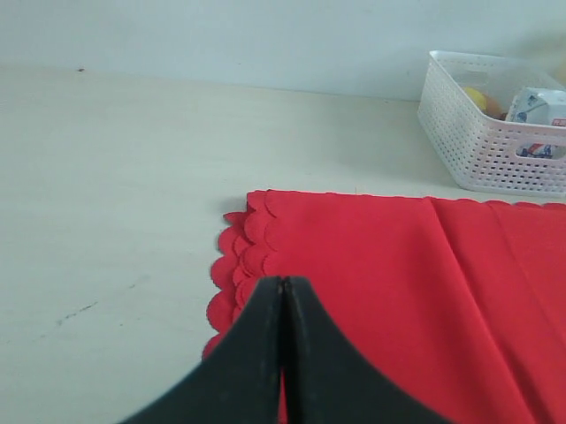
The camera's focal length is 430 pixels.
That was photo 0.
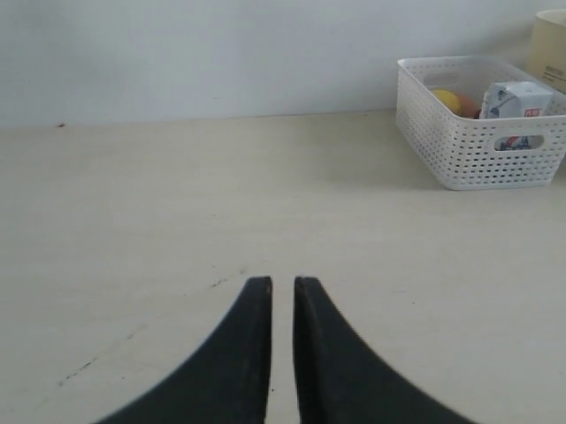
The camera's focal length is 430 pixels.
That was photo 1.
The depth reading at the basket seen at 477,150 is 464 millimetres.
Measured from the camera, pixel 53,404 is 283 millimetres away.
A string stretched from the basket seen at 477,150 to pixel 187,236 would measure 315 millimetres.
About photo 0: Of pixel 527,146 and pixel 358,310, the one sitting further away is pixel 527,146.
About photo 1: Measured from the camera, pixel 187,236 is 428 millimetres away.
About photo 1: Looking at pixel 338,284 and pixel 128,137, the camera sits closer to pixel 338,284.
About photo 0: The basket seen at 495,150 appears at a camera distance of 459 millimetres.
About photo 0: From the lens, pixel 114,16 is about 602 millimetres away.
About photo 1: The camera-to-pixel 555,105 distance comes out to 496 millimetres.
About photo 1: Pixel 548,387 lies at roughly 290 millimetres from the camera.
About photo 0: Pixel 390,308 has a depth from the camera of 324 millimetres.
